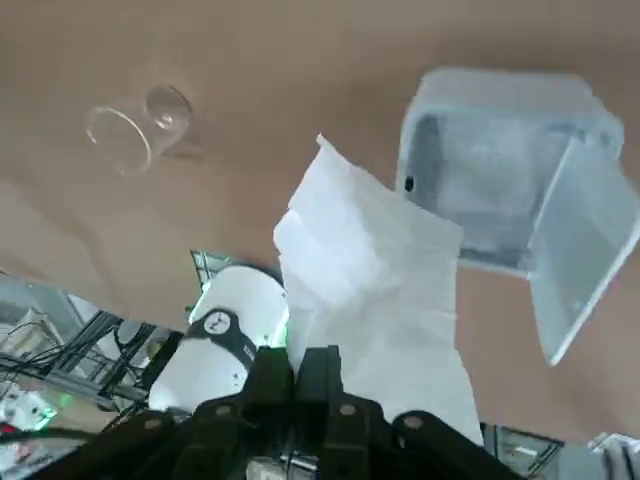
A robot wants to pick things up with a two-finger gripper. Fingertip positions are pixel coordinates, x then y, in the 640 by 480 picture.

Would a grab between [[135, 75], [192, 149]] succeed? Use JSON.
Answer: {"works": false, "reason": "slips"}

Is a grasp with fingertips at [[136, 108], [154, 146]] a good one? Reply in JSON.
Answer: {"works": false, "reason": "too_narrow"}

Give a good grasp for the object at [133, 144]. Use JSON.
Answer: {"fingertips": [[115, 92], [167, 161]]}

